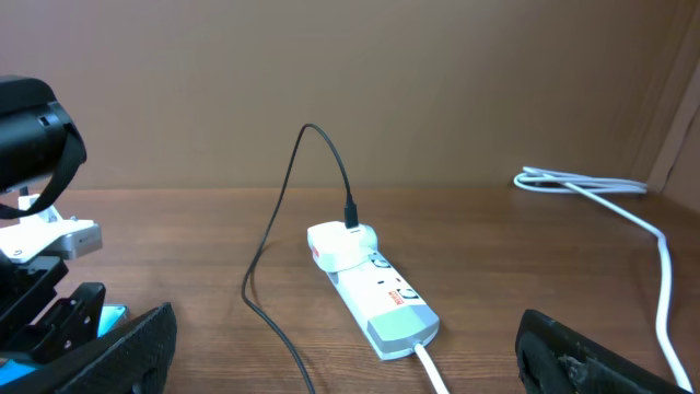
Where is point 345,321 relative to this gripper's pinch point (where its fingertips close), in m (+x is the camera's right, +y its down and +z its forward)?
(-0.001, 0.089, 0.255)

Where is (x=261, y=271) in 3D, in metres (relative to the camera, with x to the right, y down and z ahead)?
(-0.101, 0.090, 0.422)

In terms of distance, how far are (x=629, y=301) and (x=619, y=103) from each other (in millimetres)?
387

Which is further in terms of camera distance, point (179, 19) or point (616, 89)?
point (616, 89)

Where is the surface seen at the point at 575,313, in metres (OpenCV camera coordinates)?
(0.233, 0.119, 0.357)

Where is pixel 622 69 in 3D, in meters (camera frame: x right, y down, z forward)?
(0.452, -0.207, 0.574)

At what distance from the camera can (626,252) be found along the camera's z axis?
18.02 inches

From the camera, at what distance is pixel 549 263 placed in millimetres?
435

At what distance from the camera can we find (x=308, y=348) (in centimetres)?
31.9

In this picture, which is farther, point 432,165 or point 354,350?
point 432,165

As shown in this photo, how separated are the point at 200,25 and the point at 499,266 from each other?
54.5 cm

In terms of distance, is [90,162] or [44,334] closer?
[44,334]

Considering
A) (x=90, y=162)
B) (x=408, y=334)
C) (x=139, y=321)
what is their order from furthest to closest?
(x=90, y=162) > (x=408, y=334) > (x=139, y=321)

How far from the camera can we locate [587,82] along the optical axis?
582 millimetres

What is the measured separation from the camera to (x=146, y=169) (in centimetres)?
63.8

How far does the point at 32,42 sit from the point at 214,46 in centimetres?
28.1

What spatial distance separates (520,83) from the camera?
22.94 inches

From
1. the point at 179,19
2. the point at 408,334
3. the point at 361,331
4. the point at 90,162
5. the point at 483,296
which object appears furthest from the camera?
the point at 90,162

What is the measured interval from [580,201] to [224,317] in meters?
0.577

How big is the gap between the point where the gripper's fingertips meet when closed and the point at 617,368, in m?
0.058

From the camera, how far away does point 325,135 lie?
23.53 inches

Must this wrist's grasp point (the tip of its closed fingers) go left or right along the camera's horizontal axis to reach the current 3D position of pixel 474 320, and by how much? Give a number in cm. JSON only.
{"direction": "right", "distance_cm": 12.6}

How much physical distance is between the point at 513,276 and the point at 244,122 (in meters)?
0.470

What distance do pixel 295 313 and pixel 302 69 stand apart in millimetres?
384

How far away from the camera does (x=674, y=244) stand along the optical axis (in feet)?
1.560

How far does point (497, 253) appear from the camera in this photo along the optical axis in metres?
0.454

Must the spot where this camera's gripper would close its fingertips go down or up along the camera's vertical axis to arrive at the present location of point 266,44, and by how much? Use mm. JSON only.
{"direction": "up", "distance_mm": 271}
